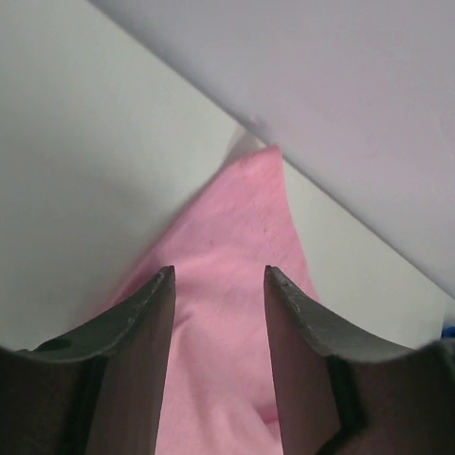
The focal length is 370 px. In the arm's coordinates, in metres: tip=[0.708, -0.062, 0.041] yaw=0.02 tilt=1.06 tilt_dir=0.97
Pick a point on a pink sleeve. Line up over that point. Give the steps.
Pink sleeve: pixel (239, 246)
Where the gripper would land: (195, 269)
Gap right in the image ≈ 0.027 m
Gap up in the image ≈ 0.007 m
Image right, in the arm's axes = (cos(yaw), sin(yaw)) = (cos(0.02), sin(0.02)) = (1.000, 0.020)
Image up, in the arm's axes = (-sin(yaw), cos(yaw)) = (-0.020, 1.000)
Move = gap right × image right + gap up × image up = 0.027 × (1.000, 0.020) + 0.007 × (-0.020, 1.000) = (0.027, 0.008) m
New position = tip + move = (0.708, -0.062) + (0.027, 0.008) = (0.735, -0.054) m
Length of the move = √(0.027² + 0.008²) = 0.028 m
Lined up already (within 0.02 m)? 0.028 ≥ 0.02, so no
